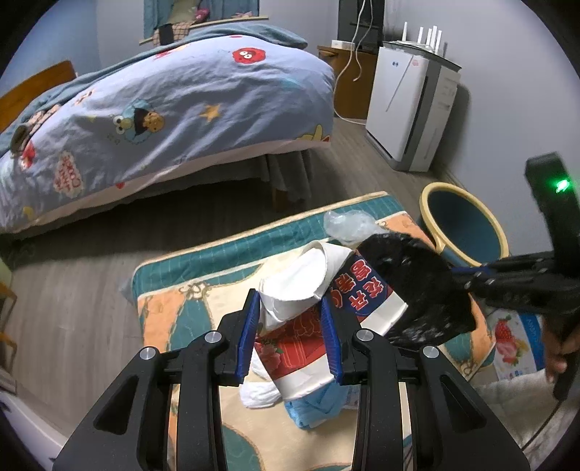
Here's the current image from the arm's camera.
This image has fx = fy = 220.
Find the distance between the spot at 231,357 and the camera.
(a) 12 cm (b) 41 cm (c) 7 cm (d) 22 cm
c
which one is more distant the rug at 203,308 or the spot at 278,378
(a) the rug at 203,308 (b) the spot at 278,378
a
If you measured from the camera, would the spot at 155,288 or the spot at 451,119 be closer?
(a) the spot at 451,119 (b) the spot at 155,288
b
Compute the depth of the spot at 290,285 in camera coordinates.
(a) 11 cm (b) 7 cm (c) 4 cm
a
